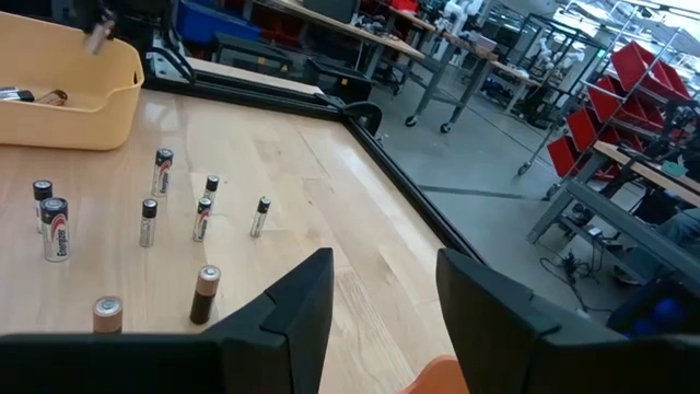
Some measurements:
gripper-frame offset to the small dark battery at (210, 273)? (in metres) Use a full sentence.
The fingertips will meet the small dark battery at (210, 273) after a gripper-frame move of 0.101 m left, 0.067 m down and 0.096 m forward.
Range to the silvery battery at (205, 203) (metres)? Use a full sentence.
Judging by eye, the silvery battery at (205, 203) is 0.284 m from the camera.
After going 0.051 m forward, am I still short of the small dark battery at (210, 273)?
yes
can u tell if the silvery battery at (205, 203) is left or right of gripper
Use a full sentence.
To line up with the silvery battery at (205, 203), the gripper must shift left.
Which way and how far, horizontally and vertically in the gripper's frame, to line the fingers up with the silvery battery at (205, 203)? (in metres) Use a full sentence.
The in-plane displacement from the gripper axis to the silvery battery at (205, 203) amounts to 0.130 m left and 0.048 m down.
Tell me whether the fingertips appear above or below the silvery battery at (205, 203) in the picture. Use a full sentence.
The fingertips appear below the silvery battery at (205, 203) in the picture.
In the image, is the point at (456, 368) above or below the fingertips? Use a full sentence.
The point at (456, 368) appears below the fingertips in the image.
